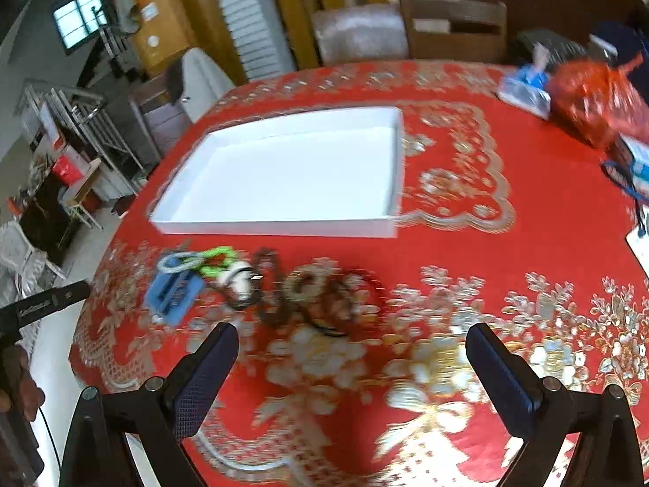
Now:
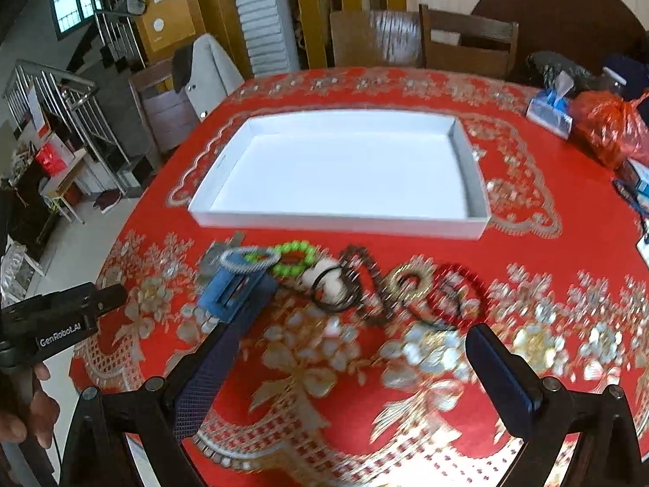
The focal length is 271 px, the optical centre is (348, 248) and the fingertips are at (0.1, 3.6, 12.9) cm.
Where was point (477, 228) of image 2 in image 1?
[385, 226]
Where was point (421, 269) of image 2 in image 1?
[318, 271]
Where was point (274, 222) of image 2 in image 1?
[211, 229]
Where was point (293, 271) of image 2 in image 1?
[213, 272]
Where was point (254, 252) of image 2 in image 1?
[190, 255]
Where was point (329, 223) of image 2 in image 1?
[253, 228]
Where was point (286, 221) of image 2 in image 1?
[220, 228]
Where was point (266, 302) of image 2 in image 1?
[194, 299]
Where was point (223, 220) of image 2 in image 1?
[176, 229]
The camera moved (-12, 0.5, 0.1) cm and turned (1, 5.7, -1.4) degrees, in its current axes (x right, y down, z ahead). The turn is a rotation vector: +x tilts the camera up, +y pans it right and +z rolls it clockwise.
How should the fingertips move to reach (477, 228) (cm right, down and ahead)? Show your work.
Same point in image 1: (385, 226)
Lens distortion: too large to triangulate
Depth by eye ~ 25.0 cm
Right of the camera ~ 13.0 cm
Down from the camera ~ -2.0 cm
From the fingertips = (right, down, depth) - fingertips = (13.0, -2.0, 25.0) - (0.1, 3.6, 12.9) = (12.9, -5.6, 12.1) cm
Between the fingers? no
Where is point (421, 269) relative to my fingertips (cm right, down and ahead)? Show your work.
Same point in image 1: (318, 271)
Lens distortion: small
With the camera's turn undone = (318, 271) rotated by (-1, -5.7, 1.4) degrees = (290, 275)
Disparity in x = 290 - 421 = -131 px
Pixels from centre = 290 - 348 = -58 px
Depth = (focal length * move right - pixels from centre * move ahead) / disparity = (271 * (-12) - (-58) * 0.1) / (-131) = (-3252 - (-5.8)) / (-131) = -3246.2 / (-131) = 24.8 cm
Right of the camera = (x - centre x) * depth / focal length = (421 - 348) * 24.8 / 271 = 6.7 cm
Down from the camera = (y - centre y) * depth / focal length = (269 - 248) * 24.8 / 271 = 1.9 cm
From the fingertips = (right, down, depth) - fingertips = (6.7, 1.9, 24.8) - (0.1, 3.6, 12.9) = (6.6, -1.7, 11.9) cm
Between the fingers? no
